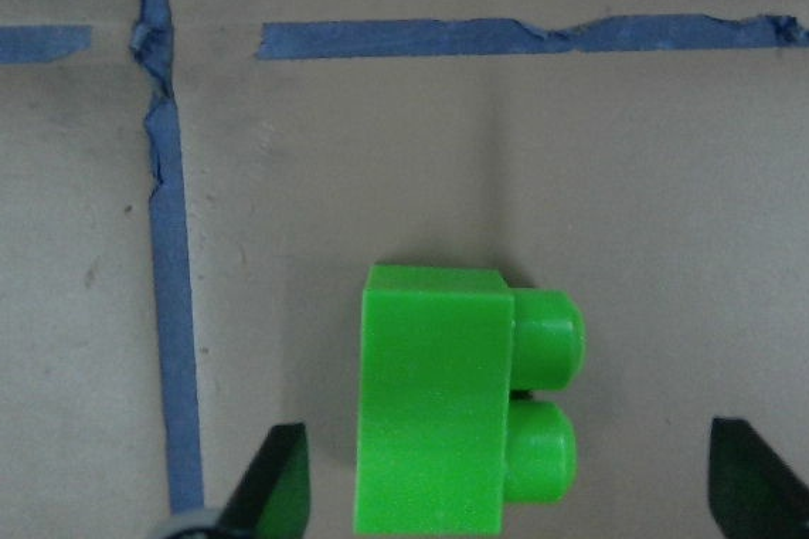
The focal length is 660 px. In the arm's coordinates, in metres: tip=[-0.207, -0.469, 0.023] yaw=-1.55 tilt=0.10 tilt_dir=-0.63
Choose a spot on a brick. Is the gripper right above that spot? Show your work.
Brick: at (438, 419)
Going straight down, the gripper lands at: (502, 429)
Error right in the image ≈ -0.016 m
Error up in the image ≈ 0.003 m
Image right, in the arm's axes = (cos(yaw), sin(yaw)) = (cos(-1.55), sin(-1.55)) = (0.021, -1.000)
Image up, in the arm's axes = (-sin(yaw), cos(yaw)) = (1.000, 0.021)
Move = error right × image right + error up × image up = -0.016 × (0.021, -1.000) + 0.003 × (1.000, 0.021) = (0.003, 0.016) m
Goal = tip + move = (-0.207, -0.469) + (0.003, 0.016) = (-0.204, -0.453) m
Distance to move = √(0.003² + 0.016²) = 0.016 m
Lined up (within 0.02 m)? 0.016 < 0.02, so yes
